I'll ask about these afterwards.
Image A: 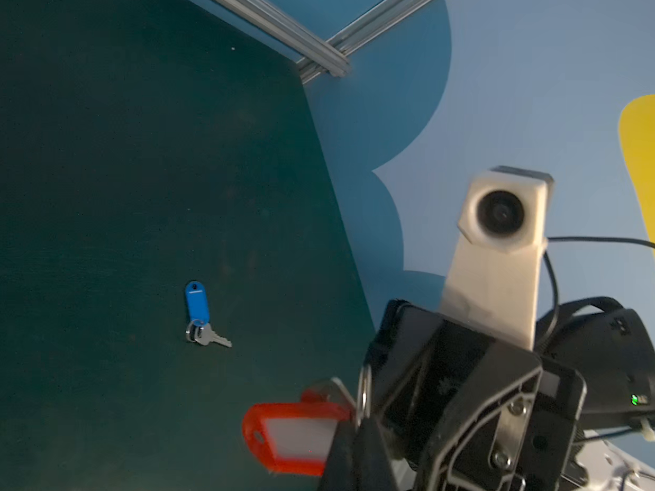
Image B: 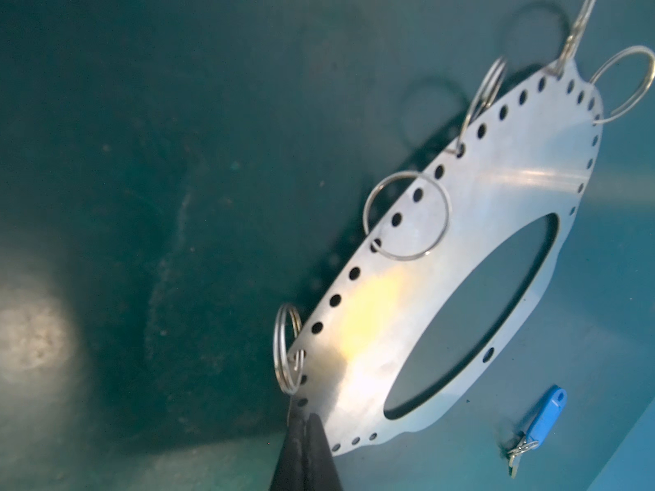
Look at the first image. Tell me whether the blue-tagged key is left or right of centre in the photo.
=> left
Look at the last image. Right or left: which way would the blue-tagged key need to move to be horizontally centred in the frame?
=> left
